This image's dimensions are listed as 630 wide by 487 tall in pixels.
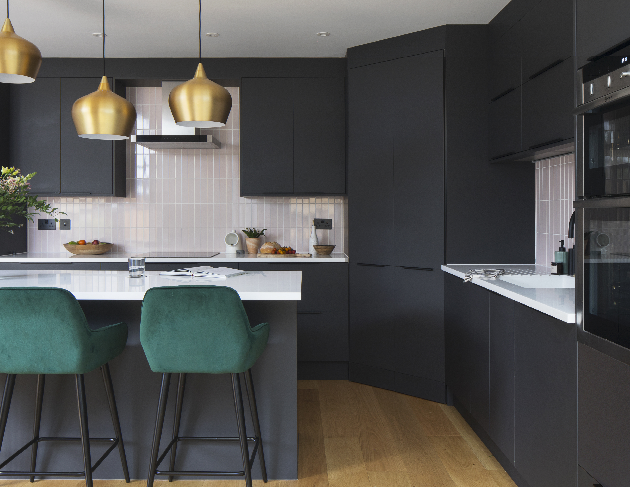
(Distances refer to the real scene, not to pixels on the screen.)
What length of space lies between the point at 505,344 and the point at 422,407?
4.08 ft

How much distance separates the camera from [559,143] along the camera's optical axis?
2.63m

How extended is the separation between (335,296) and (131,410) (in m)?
2.00

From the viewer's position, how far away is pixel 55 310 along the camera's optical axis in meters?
2.12

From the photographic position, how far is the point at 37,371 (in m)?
2.18

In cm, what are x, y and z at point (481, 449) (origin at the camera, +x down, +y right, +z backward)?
(107, 86, -297)

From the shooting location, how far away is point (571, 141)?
2.60 meters

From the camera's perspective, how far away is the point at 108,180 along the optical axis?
4.69 metres

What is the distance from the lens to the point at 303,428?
3.25 m

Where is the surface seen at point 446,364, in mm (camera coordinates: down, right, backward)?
(771, 840, -3659)

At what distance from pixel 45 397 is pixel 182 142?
2374 millimetres

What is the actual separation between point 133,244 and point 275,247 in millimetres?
1293

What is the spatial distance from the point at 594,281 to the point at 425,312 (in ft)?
6.86

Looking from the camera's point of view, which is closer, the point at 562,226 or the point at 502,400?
the point at 502,400

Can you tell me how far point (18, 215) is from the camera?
488 centimetres

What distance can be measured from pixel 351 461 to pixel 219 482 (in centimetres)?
64

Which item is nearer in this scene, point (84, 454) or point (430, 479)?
point (84, 454)

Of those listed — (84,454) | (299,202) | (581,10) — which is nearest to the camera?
(581,10)

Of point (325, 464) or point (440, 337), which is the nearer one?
point (325, 464)

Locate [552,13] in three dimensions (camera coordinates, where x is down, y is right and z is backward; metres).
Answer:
(-1.06, 1.10, -2.68)

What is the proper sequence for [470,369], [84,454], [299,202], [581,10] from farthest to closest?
[299,202] → [470,369] → [84,454] → [581,10]

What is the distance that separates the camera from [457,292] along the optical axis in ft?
11.1

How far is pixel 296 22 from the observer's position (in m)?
3.75
